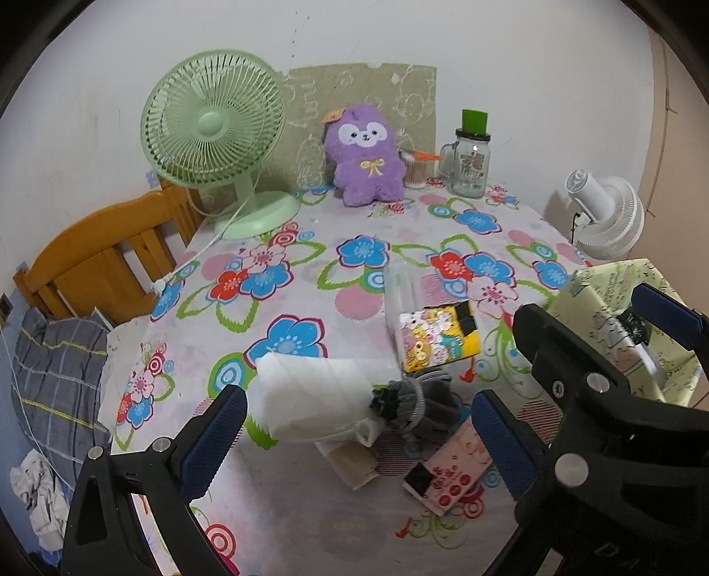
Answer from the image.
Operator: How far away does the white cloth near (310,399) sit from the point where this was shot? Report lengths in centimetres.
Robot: 17.1 cm
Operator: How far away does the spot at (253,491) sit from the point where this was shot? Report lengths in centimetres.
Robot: 16.8 cm
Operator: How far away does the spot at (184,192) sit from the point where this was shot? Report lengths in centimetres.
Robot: 46.5 cm
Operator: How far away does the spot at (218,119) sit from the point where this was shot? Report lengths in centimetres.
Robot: 25.3 cm
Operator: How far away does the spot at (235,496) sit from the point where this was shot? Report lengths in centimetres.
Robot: 16.4 cm
